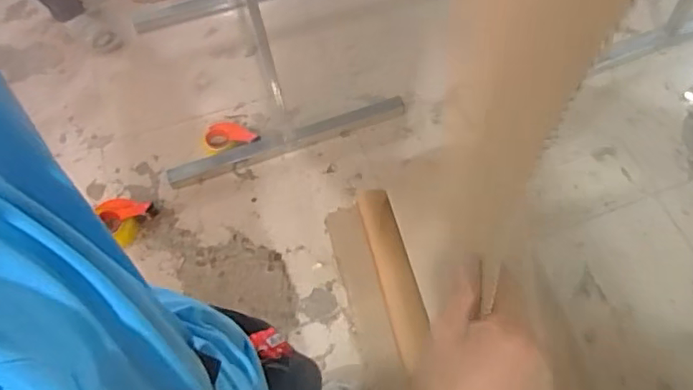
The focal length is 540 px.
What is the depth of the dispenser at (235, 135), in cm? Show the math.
Endpoints: (204, 141), (256, 132)
Real size ~ 17.5 cm
Apparent size = sqrt((256 - 204)**2 + (141 - 132)**2) = 53 px
Distance = focal length * real size / apparent size = 540 * 17.5 / 53 = 178.3 cm
